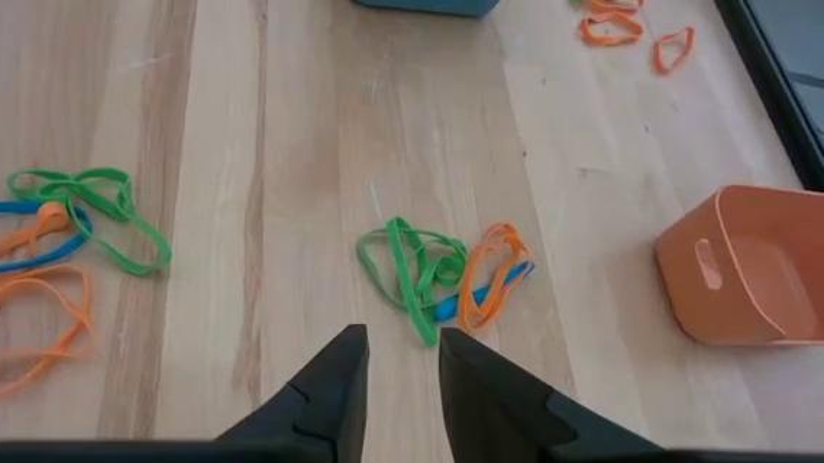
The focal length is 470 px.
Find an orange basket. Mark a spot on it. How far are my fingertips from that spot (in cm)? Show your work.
Where the fingertips would meet: pixel (407, 342), depth ≈ 10.9 cm
Orange basket: pixel (732, 303), depth ≈ 28.0 cm
Ahead = object depth − fingertip depth = 28.0 − 10.9 = 17.1 cm
Right of the fingertips ≈ 21.2 cm
Down from the fingertips ≈ 0.6 cm
Distance = √(ahead² + right² + down²) = √(17.1² + 21.2² + 0.6²) = 27.2 cm
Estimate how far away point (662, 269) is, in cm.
33.0
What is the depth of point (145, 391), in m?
0.22
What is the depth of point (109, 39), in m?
0.28
